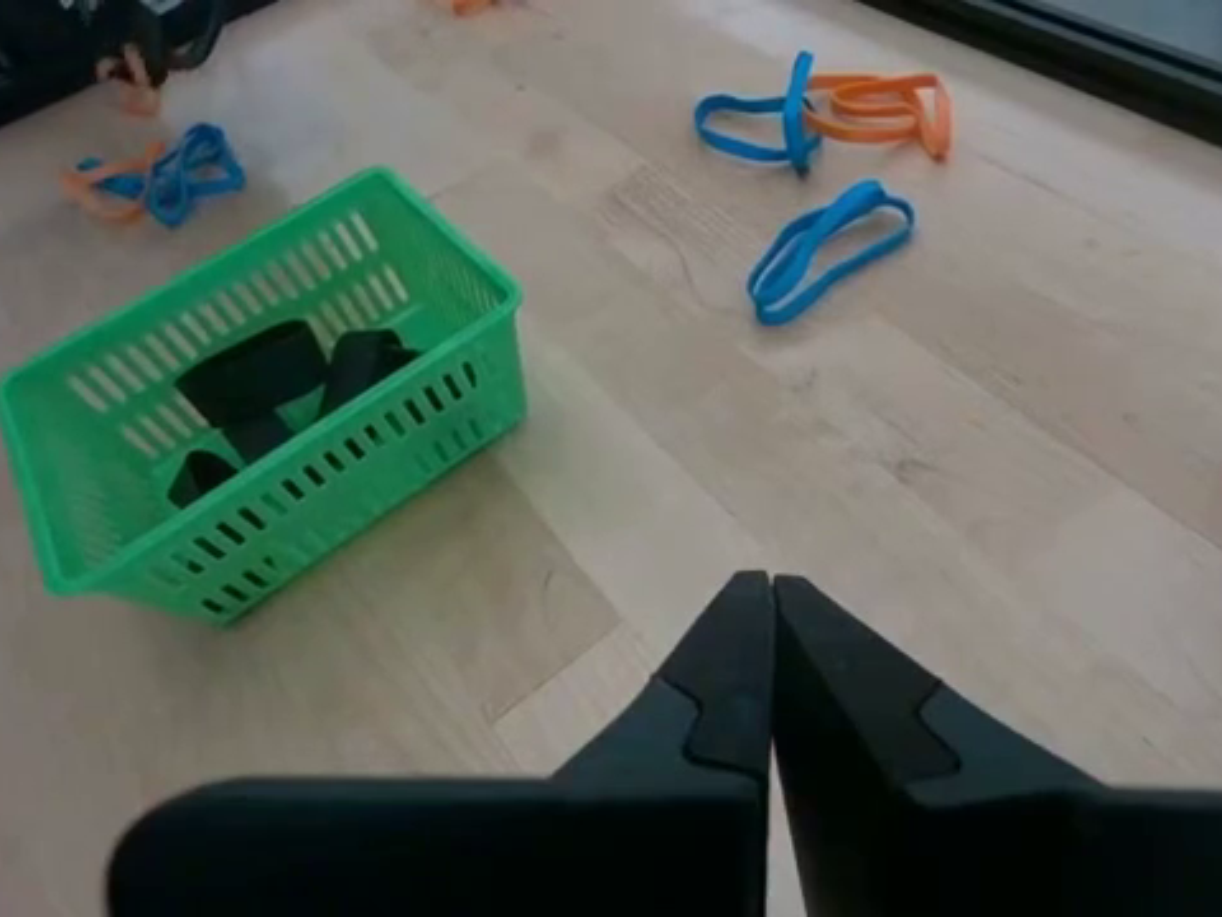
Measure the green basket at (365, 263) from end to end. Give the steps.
Actual span ≈ 15.1 cm
Edge pixels: (33, 545), (508, 277)
Span in pixels = sqrt((508 - 33)^2 + (545 - 277)^2) = 545 px
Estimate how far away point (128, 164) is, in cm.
45.4
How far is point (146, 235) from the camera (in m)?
0.416
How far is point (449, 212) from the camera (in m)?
0.384
